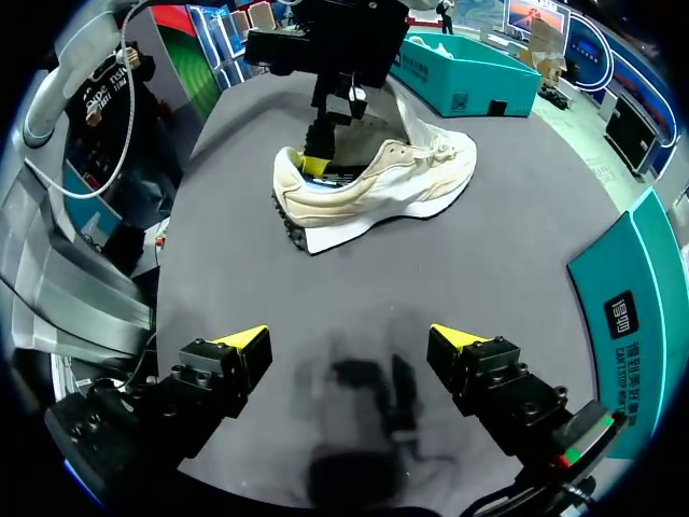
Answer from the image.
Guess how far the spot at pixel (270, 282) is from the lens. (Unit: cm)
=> 26.9 centimetres
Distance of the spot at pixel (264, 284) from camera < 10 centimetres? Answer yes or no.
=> No
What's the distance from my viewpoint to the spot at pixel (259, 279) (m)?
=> 0.273 metres
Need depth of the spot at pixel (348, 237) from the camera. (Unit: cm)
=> 27.5 centimetres
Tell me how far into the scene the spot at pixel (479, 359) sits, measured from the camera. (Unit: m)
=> 0.066 metres
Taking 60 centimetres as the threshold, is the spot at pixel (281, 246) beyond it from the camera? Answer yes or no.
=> No
